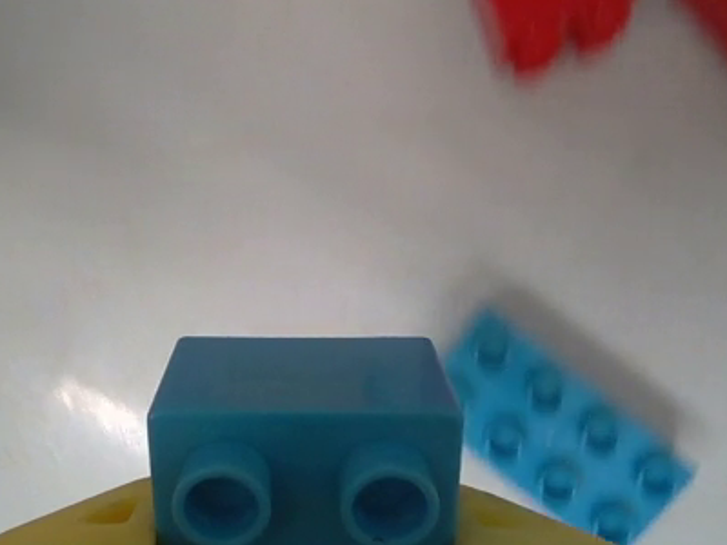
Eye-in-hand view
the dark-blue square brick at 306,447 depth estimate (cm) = 7
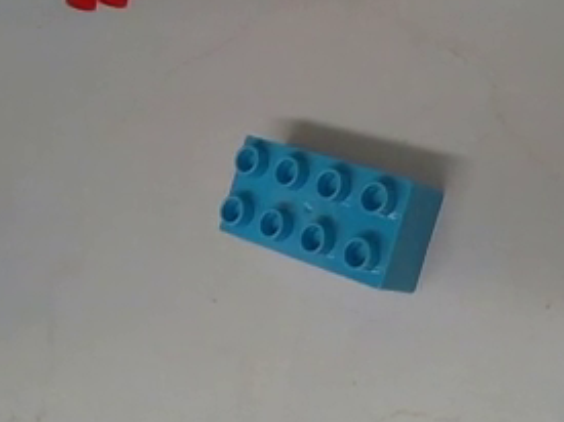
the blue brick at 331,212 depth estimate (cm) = 23
